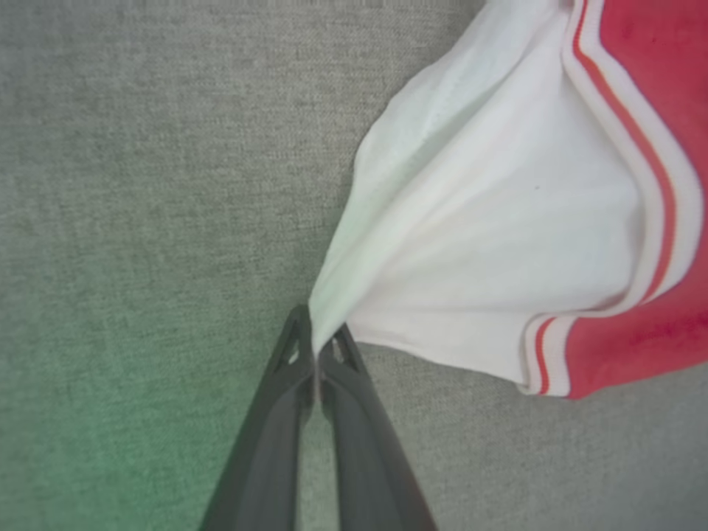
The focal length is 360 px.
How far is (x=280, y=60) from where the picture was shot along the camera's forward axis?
0.336 feet

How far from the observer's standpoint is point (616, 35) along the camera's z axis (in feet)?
0.41

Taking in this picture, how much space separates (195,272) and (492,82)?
0.336 feet

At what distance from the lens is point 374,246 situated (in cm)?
9.6

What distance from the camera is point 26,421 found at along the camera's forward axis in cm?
7.9

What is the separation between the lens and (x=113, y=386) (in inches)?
3.39

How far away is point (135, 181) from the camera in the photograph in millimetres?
88

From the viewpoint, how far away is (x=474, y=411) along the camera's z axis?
0.13 metres

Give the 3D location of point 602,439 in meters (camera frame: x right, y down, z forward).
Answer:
(0.103, 0.072, 0.151)

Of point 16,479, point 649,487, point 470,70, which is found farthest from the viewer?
point 649,487

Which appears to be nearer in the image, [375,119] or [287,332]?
[287,332]

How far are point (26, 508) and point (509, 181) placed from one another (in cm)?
16.2

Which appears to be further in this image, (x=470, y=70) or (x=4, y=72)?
(x=470, y=70)

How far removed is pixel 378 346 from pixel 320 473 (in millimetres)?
43

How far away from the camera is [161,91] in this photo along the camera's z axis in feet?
0.30

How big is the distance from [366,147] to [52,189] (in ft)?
0.27

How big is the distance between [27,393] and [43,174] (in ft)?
0.18

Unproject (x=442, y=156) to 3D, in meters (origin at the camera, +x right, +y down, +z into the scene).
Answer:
(0.025, -0.030, 0.104)

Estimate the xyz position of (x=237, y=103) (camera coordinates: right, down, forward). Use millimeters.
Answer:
(-32, -45, 98)

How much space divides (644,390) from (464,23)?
0.16 meters

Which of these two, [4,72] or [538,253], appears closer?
[4,72]

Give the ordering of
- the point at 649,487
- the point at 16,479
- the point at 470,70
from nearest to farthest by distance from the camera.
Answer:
1. the point at 16,479
2. the point at 470,70
3. the point at 649,487

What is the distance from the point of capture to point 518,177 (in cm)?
11.5
